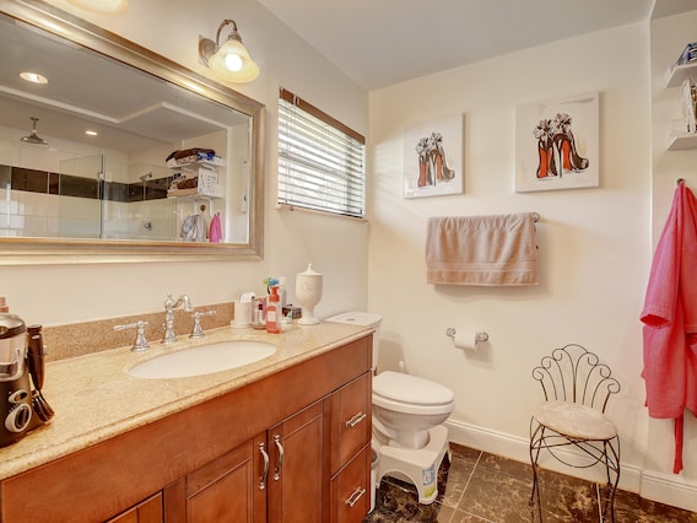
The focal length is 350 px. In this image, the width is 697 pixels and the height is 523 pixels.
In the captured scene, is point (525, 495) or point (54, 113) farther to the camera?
point (525, 495)

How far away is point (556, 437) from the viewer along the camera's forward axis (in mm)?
1968

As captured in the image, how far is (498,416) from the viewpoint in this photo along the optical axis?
213cm

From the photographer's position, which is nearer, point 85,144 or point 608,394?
point 85,144

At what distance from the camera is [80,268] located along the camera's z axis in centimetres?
109

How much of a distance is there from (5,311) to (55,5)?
0.90m

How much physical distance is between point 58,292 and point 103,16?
0.88 m

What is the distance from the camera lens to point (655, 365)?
1593 mm

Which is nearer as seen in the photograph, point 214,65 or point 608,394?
point 214,65

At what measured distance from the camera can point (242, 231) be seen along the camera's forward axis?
5.26ft

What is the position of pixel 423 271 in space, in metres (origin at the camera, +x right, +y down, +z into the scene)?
(0.51, 0.07, 2.37)

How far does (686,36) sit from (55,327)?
2.84 m

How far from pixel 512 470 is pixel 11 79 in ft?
8.78

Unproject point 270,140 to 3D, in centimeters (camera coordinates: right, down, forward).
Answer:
(-39, -61, 176)

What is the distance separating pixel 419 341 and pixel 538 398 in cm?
76

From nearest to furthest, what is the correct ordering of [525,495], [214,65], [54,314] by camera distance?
[54,314], [214,65], [525,495]

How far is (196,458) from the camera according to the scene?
819 millimetres

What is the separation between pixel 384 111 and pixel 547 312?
1730mm

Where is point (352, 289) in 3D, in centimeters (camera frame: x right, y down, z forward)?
(3, 19, 240)

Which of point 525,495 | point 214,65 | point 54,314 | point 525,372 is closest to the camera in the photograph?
point 54,314

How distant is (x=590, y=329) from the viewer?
1.90 metres

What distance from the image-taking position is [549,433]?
6.49ft

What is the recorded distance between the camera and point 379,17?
1777 mm
